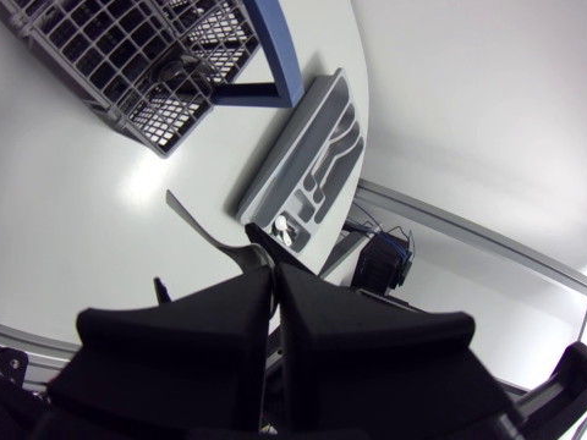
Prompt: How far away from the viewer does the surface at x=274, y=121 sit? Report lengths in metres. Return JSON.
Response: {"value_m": 0.471}

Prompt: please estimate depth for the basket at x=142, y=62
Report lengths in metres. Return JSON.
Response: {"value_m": 0.150}

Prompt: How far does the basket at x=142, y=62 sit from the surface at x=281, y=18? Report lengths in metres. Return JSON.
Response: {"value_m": 0.107}

